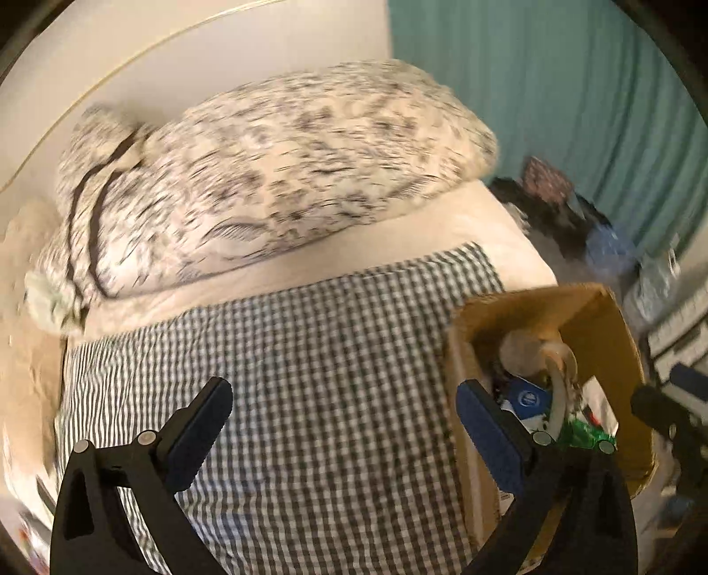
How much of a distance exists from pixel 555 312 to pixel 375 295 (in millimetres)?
276

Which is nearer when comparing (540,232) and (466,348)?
(466,348)

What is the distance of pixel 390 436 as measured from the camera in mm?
328

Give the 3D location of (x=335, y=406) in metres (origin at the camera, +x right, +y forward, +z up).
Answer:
(-0.012, 0.364, -0.145)

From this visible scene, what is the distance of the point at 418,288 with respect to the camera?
0.425 meters

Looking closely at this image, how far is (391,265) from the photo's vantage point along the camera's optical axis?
18.19 inches

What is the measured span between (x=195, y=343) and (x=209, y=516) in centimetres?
30.4

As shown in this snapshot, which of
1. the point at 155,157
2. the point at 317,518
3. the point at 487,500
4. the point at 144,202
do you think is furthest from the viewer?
the point at 155,157

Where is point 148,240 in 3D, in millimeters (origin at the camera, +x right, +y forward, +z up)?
(-368, 410, 117)

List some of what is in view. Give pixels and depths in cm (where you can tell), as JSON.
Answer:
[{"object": "checked cloth", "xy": [331, 336], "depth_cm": 41.6}, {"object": "box", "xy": [606, 327]}]

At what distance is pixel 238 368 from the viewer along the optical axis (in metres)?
0.412

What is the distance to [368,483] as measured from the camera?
0.972ft

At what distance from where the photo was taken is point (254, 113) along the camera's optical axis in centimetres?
49.8

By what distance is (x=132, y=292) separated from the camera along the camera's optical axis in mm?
458

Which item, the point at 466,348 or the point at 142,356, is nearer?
the point at 466,348

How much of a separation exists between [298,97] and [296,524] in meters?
0.825

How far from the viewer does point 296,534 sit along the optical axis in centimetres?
26.4

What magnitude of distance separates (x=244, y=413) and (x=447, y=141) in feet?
2.143
